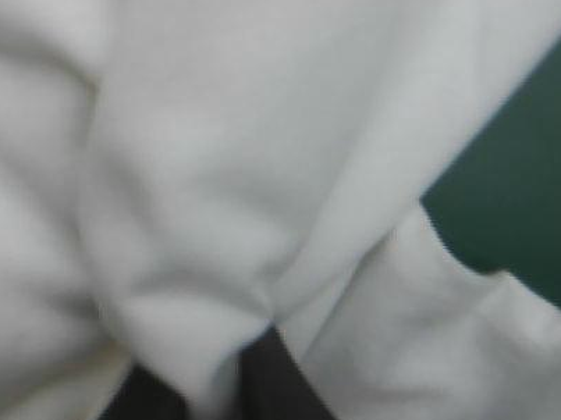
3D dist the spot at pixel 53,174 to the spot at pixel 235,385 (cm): 5
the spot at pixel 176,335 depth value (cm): 11
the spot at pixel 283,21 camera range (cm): 10
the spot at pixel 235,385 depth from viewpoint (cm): 11
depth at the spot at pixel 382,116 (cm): 12
